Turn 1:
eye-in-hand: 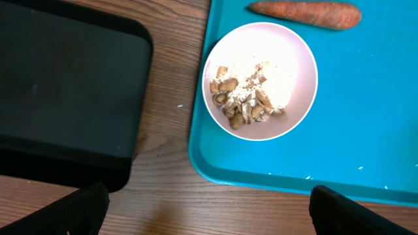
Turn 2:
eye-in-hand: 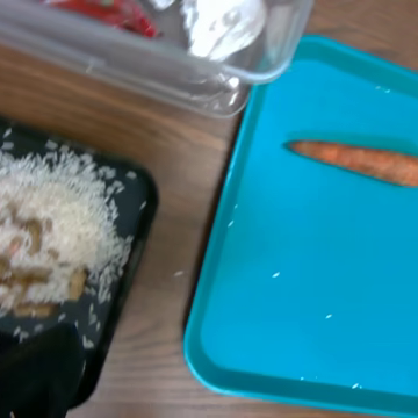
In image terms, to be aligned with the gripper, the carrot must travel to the left.
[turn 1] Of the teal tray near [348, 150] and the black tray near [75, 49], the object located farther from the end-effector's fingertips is the teal tray.
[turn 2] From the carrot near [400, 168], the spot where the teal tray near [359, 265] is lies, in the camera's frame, 2.6 cm left, 8.4 cm down and 3.0 cm forward.
